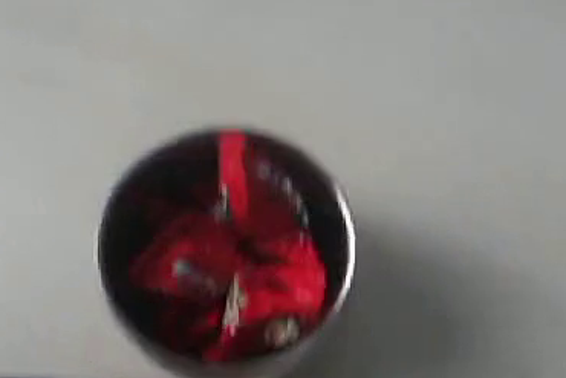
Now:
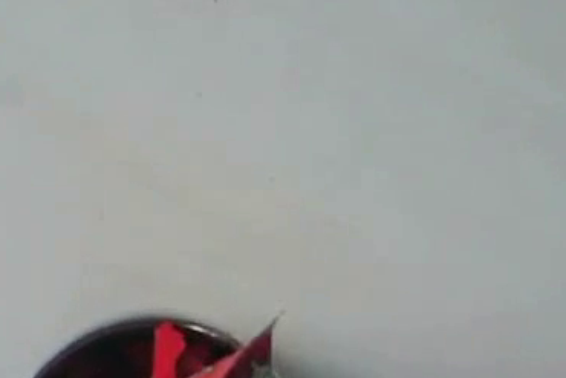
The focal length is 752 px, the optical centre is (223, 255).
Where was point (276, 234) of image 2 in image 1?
[319, 107]
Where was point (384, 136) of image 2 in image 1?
[409, 15]
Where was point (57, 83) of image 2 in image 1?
out of view
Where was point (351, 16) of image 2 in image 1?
out of view
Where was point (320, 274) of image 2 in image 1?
[362, 138]
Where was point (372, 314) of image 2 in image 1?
[412, 168]
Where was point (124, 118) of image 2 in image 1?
[177, 22]
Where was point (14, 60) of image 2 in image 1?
out of view
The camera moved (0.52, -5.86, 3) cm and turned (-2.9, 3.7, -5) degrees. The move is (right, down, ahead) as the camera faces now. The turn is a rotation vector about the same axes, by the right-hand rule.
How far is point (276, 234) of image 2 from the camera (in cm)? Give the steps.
Same point in image 1: (319, 107)
Lens distortion: small
With the camera's turn undone = (319, 107) rotated by (2.9, -3.7, 5) degrees = (285, 75)
Disparity in y = 75 - 234 = -159 px
Pixels from centre = 75 - 255 = -180 px
Depth = (focal length * move down - pixels from centre * move ahead) / disparity = (752 * (-5.86) - (-180) * 3) / (-159) = (-4406.72 - (-540)) / (-159) = -3866.72 / (-159) = 24.3 cm
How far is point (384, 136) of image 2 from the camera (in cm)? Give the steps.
Same point in image 1: (409, 15)
Lens distortion: small
With the camera's turn undone = (409, 15) rotated by (2.9, -3.7, 5) degrees = (383, -9)
Disparity in y = -9 - 136 = -145 px
Pixels from centre = -9 - 255 = -264 px
Depth = (focal length * move down - pixels from centre * move ahead) / disparity = (752 * (-5.86) - (-264) * 3) / (-145) = (-4406.72 - (-792)) / (-145) = -3614.72 / (-145) = 24.9 cm
